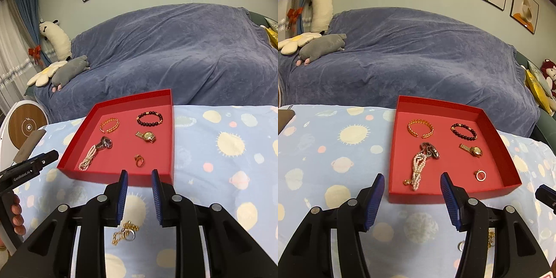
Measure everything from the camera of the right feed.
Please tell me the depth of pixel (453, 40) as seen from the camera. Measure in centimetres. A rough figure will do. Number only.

87

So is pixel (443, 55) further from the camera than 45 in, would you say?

No

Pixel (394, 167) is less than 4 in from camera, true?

No

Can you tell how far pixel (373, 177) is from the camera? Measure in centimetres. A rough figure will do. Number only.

20

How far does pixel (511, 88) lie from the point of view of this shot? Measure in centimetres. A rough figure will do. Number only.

84

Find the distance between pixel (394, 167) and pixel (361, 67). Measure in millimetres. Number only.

674

